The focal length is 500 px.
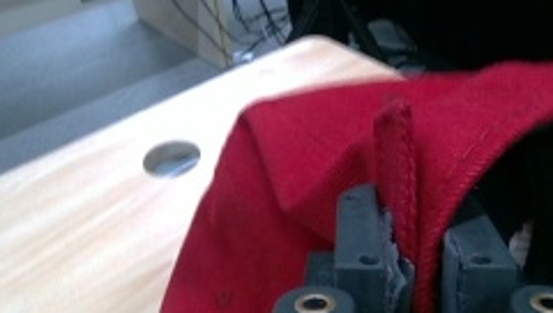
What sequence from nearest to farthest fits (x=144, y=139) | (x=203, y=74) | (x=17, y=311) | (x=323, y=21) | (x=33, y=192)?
(x=17, y=311) → (x=33, y=192) → (x=144, y=139) → (x=323, y=21) → (x=203, y=74)

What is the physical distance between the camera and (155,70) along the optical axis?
5.623 ft

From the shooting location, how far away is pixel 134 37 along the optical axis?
190.2 cm

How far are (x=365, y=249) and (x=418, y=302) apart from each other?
0.046 feet

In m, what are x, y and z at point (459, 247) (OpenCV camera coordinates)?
(0.030, 0.015, 0.077)

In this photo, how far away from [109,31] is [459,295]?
2.038 metres

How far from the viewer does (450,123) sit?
90mm

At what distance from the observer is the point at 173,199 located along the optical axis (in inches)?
16.49

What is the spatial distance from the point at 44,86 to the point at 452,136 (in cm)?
177.3

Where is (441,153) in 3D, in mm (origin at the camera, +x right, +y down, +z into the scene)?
(30, -1, 87)

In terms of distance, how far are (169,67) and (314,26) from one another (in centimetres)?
54.1

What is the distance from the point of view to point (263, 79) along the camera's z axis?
0.547 m

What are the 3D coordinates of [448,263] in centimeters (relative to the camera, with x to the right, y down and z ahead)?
(2.8, 1.8, 7.9)

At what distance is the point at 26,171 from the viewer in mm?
464

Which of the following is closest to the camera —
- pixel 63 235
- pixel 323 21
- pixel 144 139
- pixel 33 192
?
pixel 63 235

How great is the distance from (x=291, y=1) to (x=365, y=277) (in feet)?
4.876

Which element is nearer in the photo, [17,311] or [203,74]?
[17,311]

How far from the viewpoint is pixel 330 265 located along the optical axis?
91 mm

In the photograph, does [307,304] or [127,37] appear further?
[127,37]

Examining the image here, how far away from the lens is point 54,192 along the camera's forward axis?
0.441m

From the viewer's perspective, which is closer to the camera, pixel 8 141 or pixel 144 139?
pixel 144 139

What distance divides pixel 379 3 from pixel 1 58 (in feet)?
4.173

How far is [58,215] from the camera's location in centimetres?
41.9
